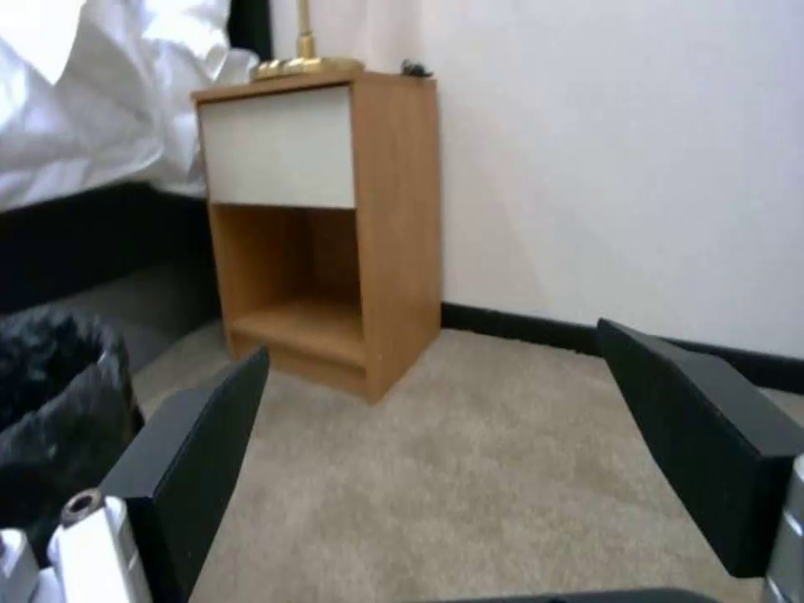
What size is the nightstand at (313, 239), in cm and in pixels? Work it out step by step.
Actual size ≈ 48.7 cm
Opposite edges: (213, 247), (440, 231)
Size in pixels = √((440 - 213)² + (247 - 231)²) = 228 px
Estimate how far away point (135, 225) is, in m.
0.81
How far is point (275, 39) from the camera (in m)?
1.08
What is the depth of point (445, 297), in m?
1.00
